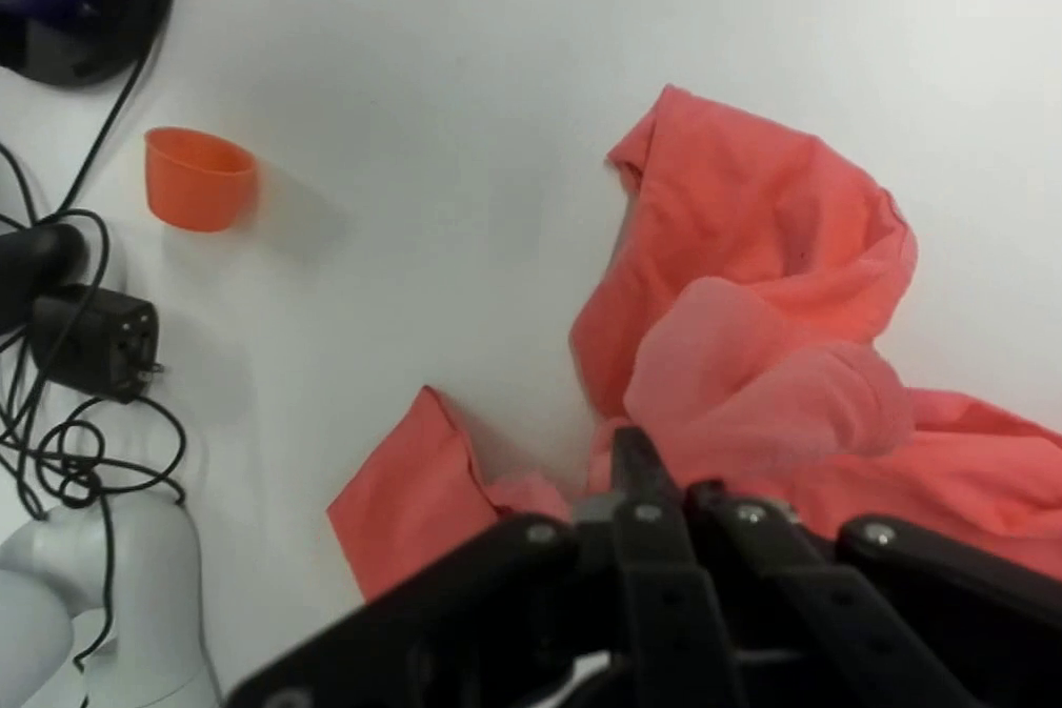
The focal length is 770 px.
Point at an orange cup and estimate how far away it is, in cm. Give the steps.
Pixel: (199, 184)
Endpoints: (144, 180), (260, 180)
Span in the image = 260 - 144 = 116 px
Physical span ~ 6.2 cm
Depth = focal length * physical span / span in the image = 770 * 6.2 / 116 = 41.2 cm
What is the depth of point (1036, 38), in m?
0.341
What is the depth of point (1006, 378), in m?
0.374
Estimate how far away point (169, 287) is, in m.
0.492
